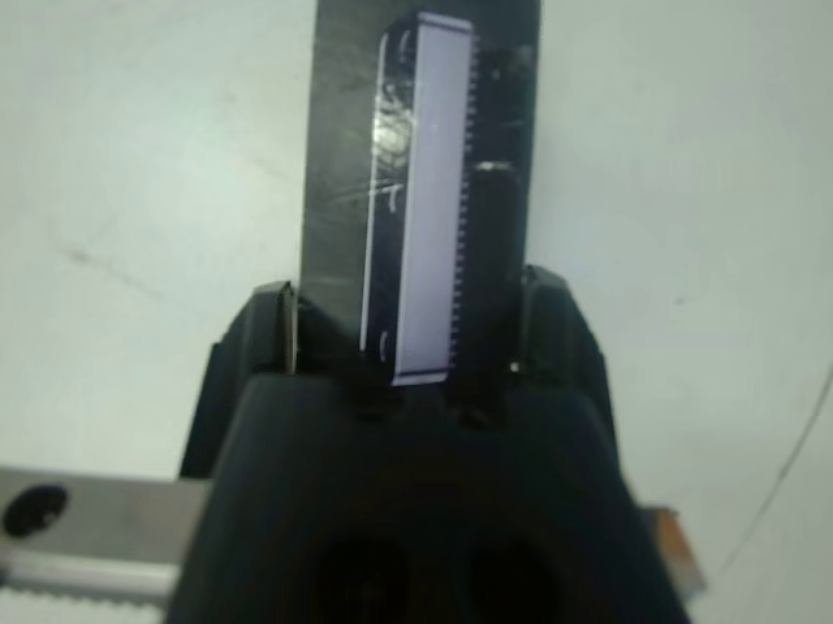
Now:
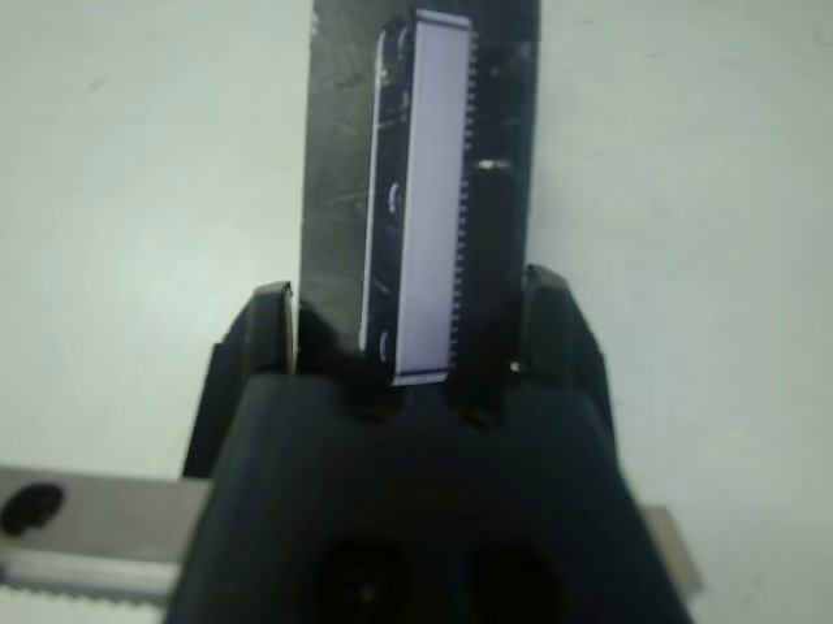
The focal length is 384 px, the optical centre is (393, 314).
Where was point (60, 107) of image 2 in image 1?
out of view
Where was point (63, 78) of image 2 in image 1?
out of view
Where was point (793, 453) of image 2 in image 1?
[779, 169]
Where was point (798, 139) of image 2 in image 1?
out of view
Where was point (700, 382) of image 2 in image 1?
[715, 99]
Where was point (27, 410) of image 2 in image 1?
[94, 38]
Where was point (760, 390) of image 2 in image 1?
[763, 116]
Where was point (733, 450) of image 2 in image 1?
[729, 156]
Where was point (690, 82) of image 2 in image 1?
out of view
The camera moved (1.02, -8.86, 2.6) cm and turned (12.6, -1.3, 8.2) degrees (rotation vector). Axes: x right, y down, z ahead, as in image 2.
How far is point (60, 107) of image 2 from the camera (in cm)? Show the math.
Match in image 1: out of view, so can't triangulate
Depth by eye: about 17.0 cm
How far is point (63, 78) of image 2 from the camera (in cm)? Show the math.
Match in image 1: out of view, so can't triangulate
Depth by eye: about 17.4 cm
